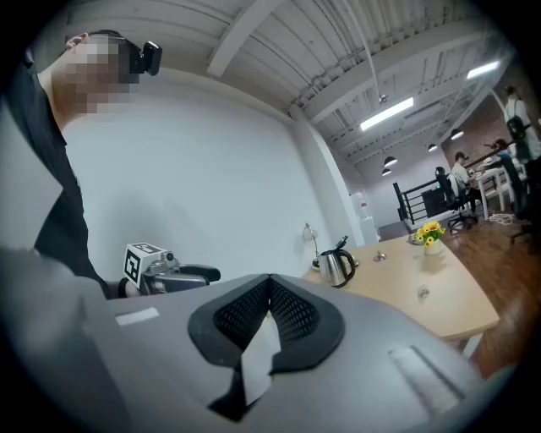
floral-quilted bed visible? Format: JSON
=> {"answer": false}
